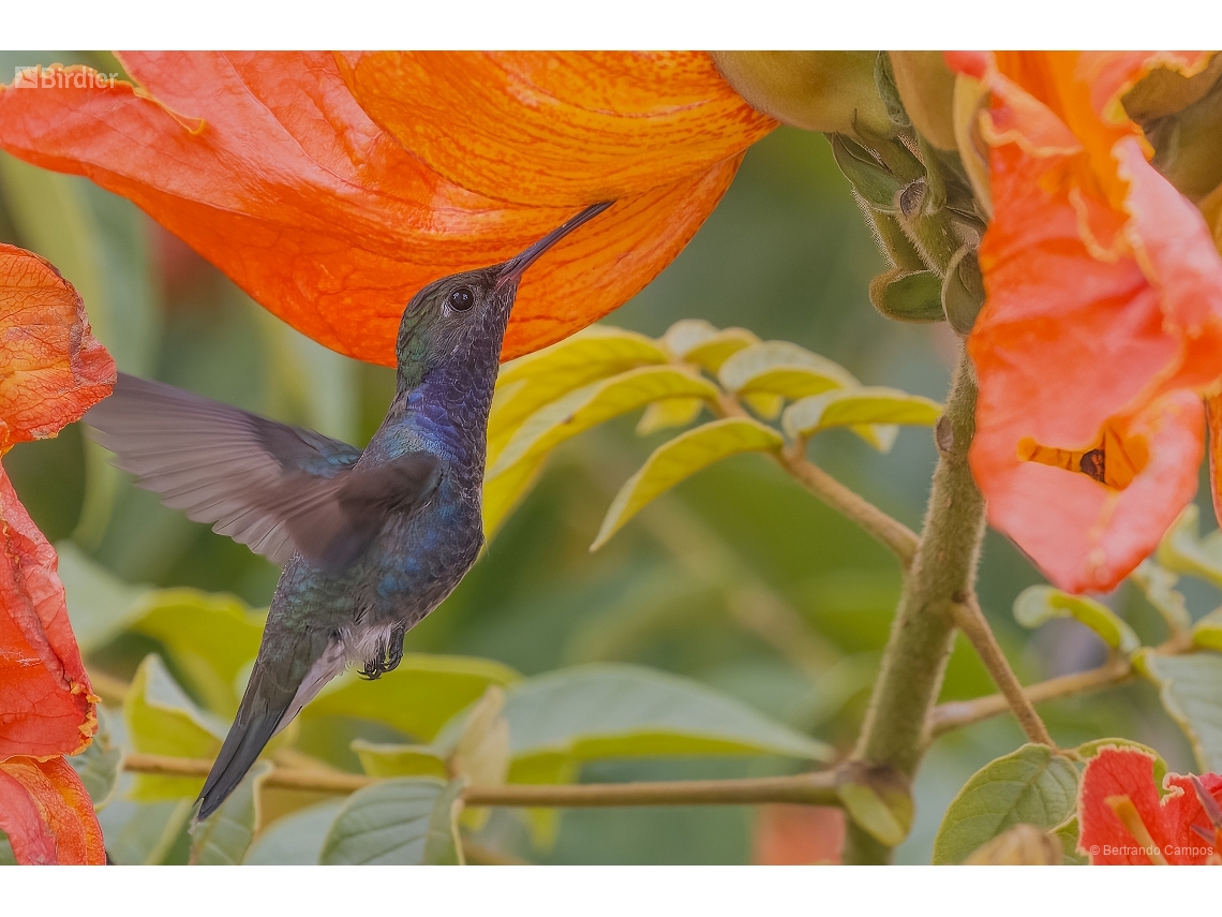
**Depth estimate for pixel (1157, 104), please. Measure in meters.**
0.214 meters.

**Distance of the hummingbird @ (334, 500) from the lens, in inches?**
9.5 inches.

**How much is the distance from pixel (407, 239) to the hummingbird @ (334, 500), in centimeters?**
3.5 centimeters.

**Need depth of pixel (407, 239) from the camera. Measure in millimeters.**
242 millimeters.

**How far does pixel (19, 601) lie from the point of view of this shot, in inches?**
9.2 inches.

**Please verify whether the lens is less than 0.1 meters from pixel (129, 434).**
Nope.

